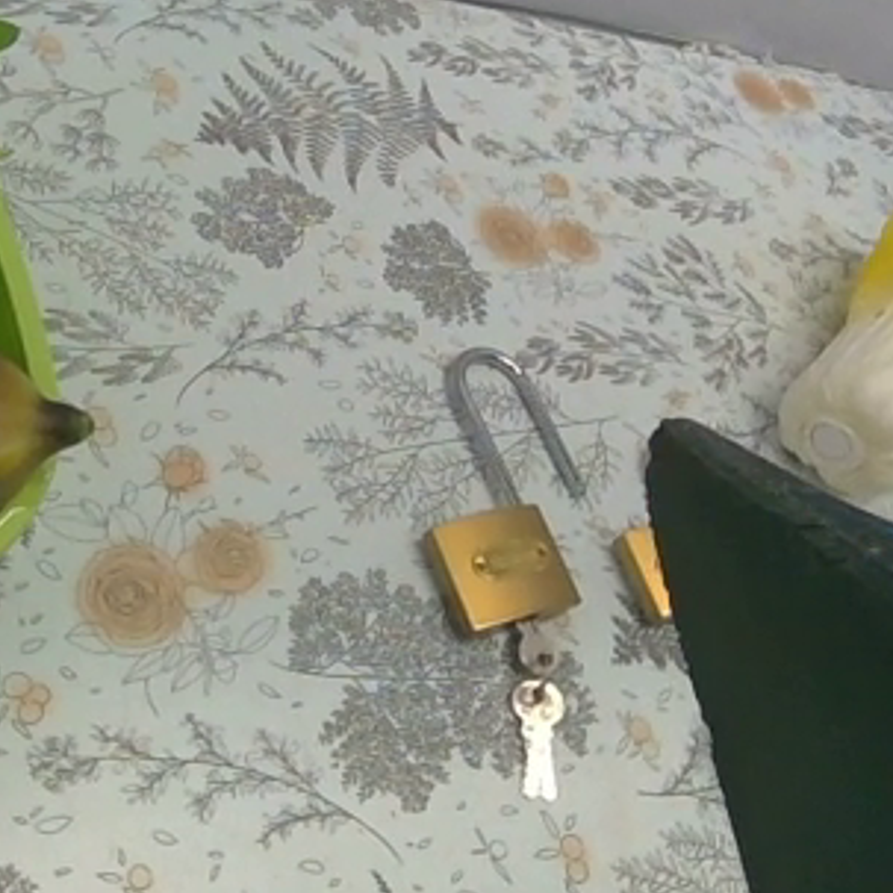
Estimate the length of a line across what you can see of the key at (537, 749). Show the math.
Physical size ≈ 4.4 cm
Edge pixels: (537, 679), (537, 800)
Size in pixels = 800 - 679 = 121 px
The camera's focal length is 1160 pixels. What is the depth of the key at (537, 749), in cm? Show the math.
Depth = focal length × physical size / size in pixels = 1160 × 4.4 / 121 = 42.2 cm
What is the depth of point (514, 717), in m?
0.443
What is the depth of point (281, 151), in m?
0.573
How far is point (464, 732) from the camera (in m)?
0.432
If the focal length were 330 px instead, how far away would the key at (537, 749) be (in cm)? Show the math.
Depth = focal length × physical size / size in pixels = 330 × 4.4 / 121 = 12.0 cm
